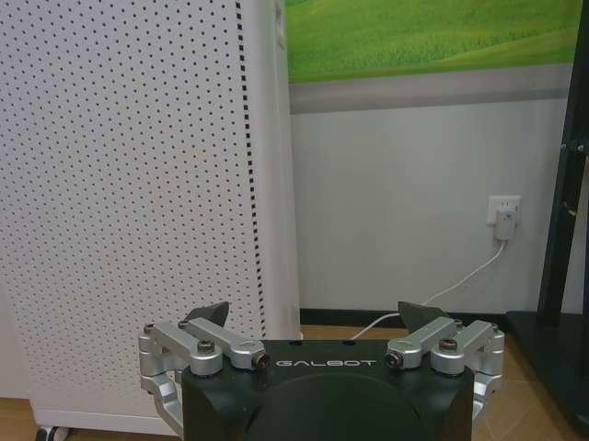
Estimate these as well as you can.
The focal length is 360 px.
Along the camera's viewing axis, the spot at (214,25) is 50.9 cm out.
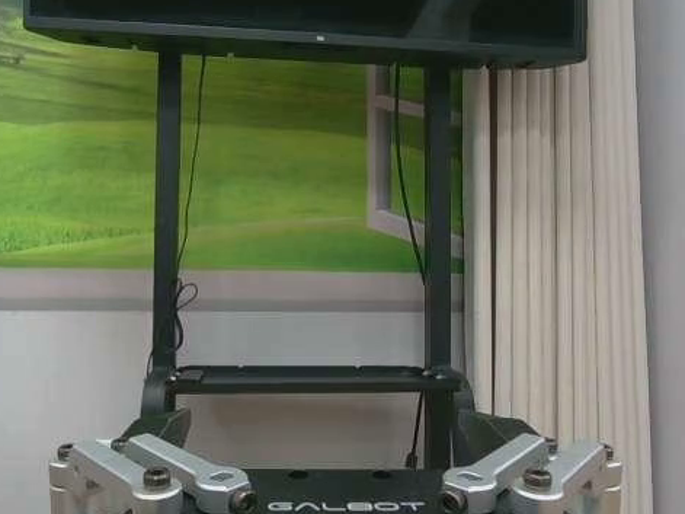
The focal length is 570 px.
Along the camera's viewing axis, the spot at (22,64) is 108.2 cm out.
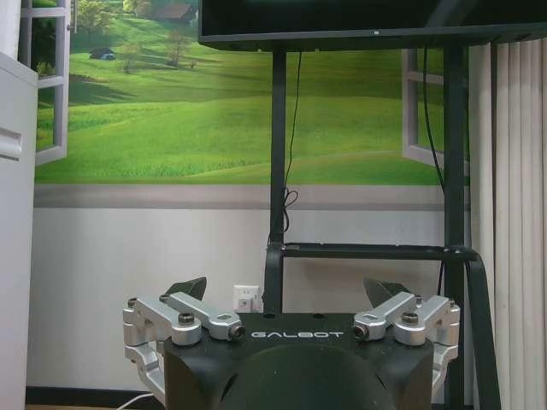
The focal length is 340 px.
Along the camera's viewing axis, the spot at (430,133) is 104.2 cm out.
